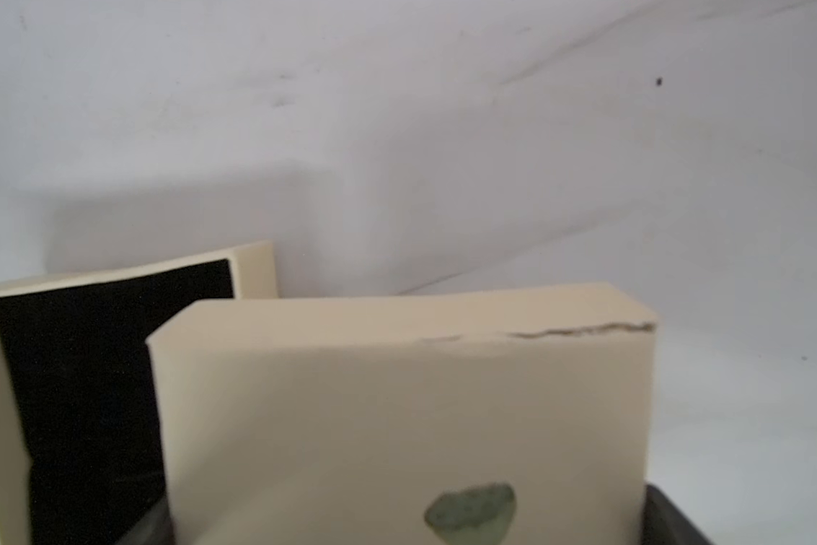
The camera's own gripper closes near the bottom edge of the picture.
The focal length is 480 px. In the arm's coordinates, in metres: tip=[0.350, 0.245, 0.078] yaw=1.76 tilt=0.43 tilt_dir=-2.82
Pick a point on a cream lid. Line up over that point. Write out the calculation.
Cream lid: pixel (394, 424)
Going straight down, the gripper lands at: (399, 531)
Gap right in the picture ≈ 0.000 m
Gap up in the picture ≈ 0.025 m
Picture right, in the arm's axes = (cos(yaw), sin(yaw)) = (cos(1.76), sin(1.76)) = (-0.188, 0.982)
Picture up, in the arm's axes = (-sin(yaw), cos(yaw)) = (-0.982, -0.188)
Move = gap right × picture right + gap up × picture up = 0.000 × (-0.188, 0.982) + 0.025 × (-0.982, -0.188) = (-0.025, -0.005) m
Goal = tip + move = (0.350, 0.245) + (-0.025, -0.005) = (0.325, 0.240) m
Distance to move = √((-0.025)² + (-0.005)²) = 0.025 m
Already lined up (within 0.02 m)? 0.025 ≥ 0.02, so no
